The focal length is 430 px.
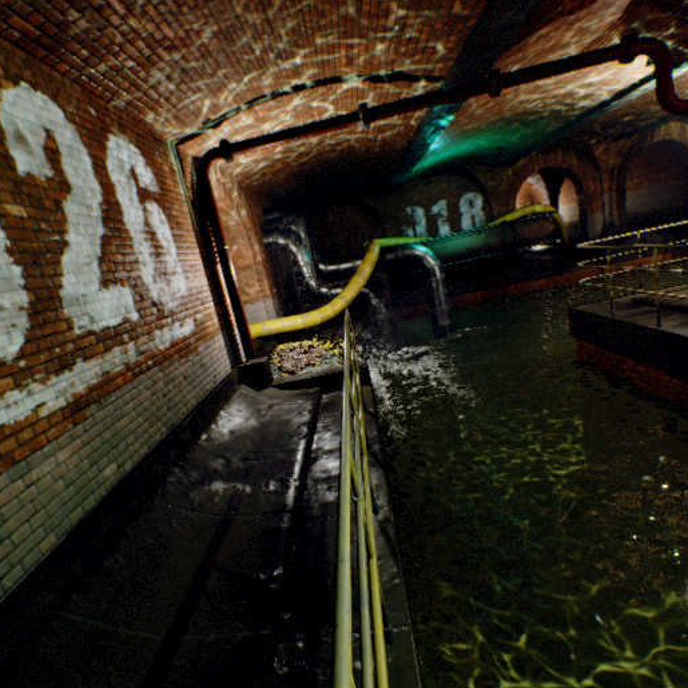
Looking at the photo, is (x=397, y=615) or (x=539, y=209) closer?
(x=397, y=615)

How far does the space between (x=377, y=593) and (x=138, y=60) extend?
5.37 meters

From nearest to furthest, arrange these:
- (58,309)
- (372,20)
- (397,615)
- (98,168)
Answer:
(397,615) → (58,309) → (98,168) → (372,20)

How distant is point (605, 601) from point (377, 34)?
993 centimetres

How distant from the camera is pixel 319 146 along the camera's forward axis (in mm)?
10325

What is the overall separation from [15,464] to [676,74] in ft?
42.3

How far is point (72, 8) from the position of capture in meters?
3.48

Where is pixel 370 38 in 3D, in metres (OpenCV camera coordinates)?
(0.32, -3.79, 5.44)

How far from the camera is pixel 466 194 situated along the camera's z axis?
2071 cm

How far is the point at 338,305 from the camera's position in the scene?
1177cm

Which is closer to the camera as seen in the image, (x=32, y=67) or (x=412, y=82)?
(x=32, y=67)

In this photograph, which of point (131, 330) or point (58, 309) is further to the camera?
point (131, 330)

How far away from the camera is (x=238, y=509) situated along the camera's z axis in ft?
12.8

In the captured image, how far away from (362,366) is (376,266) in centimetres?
723

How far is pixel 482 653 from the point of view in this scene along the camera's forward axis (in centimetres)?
354

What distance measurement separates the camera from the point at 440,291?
13993mm

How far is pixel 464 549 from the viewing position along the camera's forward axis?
9950 millimetres

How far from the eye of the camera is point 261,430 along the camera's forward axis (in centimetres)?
567

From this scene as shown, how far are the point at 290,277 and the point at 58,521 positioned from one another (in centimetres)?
1435

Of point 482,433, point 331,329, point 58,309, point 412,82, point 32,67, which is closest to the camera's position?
point 58,309

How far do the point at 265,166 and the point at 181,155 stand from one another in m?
3.68

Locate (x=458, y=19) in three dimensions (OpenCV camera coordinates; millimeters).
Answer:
(1302, -3697, 5046)

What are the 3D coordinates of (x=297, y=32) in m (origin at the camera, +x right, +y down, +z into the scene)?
(-0.55, -3.60, 5.05)
